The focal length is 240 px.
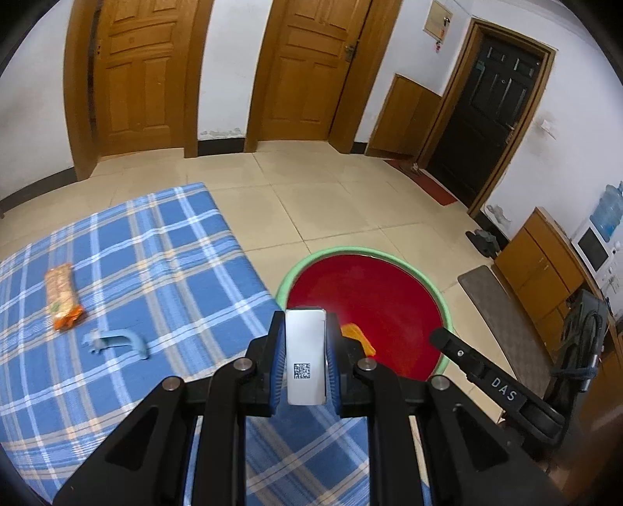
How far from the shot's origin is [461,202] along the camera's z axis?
2.132 meters

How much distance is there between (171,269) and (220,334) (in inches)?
3.92

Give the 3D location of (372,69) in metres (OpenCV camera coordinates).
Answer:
(0.513, -1.521, 1.449)

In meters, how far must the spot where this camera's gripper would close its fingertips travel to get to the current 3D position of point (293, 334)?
0.027

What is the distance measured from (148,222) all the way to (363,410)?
1.115ft

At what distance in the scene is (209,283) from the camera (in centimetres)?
24.3

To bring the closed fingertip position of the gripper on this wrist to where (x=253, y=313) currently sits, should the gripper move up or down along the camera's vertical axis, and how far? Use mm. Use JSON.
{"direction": "down", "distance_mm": 22}

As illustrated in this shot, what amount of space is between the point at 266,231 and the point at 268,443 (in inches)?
41.27

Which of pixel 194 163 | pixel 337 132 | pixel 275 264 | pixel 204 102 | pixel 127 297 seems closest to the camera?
pixel 127 297

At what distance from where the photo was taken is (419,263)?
1.247m

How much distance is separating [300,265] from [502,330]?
1.435m

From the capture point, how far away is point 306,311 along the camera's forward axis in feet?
0.352

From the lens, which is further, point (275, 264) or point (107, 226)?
point (275, 264)

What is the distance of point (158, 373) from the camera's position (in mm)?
165

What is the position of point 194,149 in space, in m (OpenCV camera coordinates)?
(-0.807, -0.766, 1.438)

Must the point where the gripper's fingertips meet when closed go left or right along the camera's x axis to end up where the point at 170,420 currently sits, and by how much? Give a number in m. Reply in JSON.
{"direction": "left", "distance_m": 0.036}

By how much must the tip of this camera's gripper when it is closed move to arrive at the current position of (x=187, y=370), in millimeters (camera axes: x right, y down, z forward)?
(-108, 66, 46)

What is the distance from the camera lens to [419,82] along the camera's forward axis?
1.644 metres

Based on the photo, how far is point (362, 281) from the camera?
1.335ft

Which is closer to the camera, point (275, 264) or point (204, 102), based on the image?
point (275, 264)

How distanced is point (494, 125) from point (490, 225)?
1028 mm

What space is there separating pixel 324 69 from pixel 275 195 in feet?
4.189

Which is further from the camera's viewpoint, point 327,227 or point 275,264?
point 327,227

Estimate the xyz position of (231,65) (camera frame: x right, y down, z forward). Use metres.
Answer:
(-0.488, -1.212, 1.086)

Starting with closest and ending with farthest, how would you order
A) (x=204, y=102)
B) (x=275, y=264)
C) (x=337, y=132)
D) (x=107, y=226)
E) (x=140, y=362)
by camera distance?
(x=140, y=362), (x=107, y=226), (x=275, y=264), (x=204, y=102), (x=337, y=132)

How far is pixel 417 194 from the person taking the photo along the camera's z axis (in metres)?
1.874

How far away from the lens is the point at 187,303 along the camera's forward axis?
222mm
